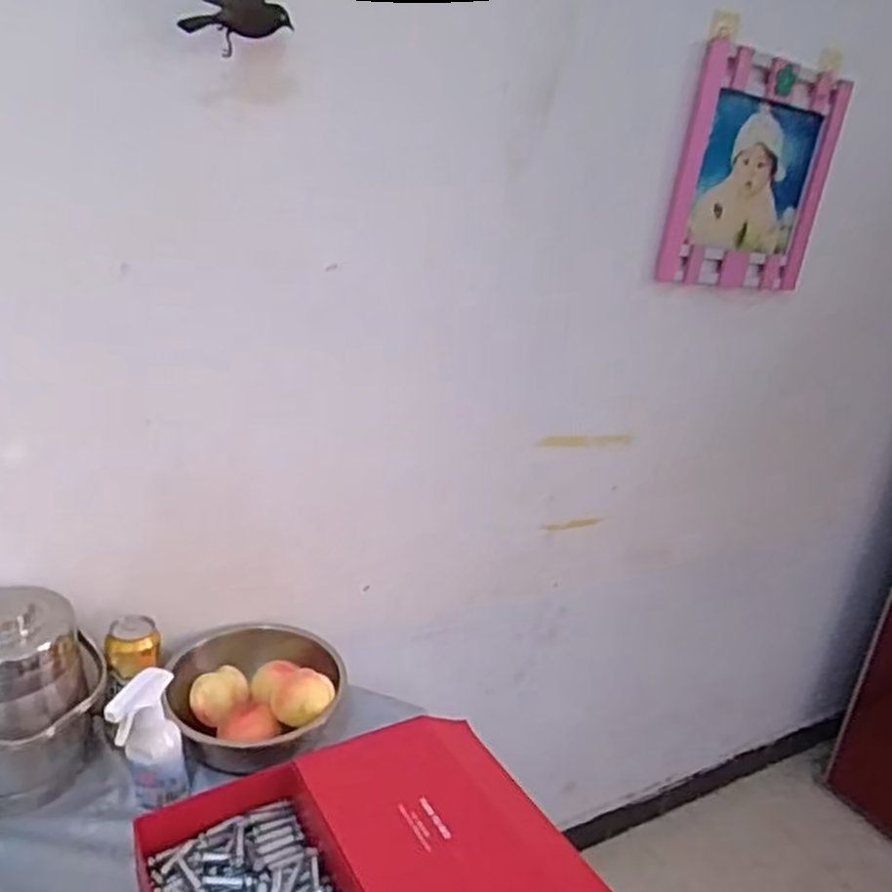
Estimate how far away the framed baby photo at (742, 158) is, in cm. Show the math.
Opposite edges: (779, 56), (721, 288)
Actual span: about 39.6 cm
Span in the image = sqrt((779 - 721)^2 + (288 - 56)^2) = 239 px
Focal length: about 730 px
Distance = focal length * actual span / span in the image = 730 * 39.6 / 239 = 121.0 cm
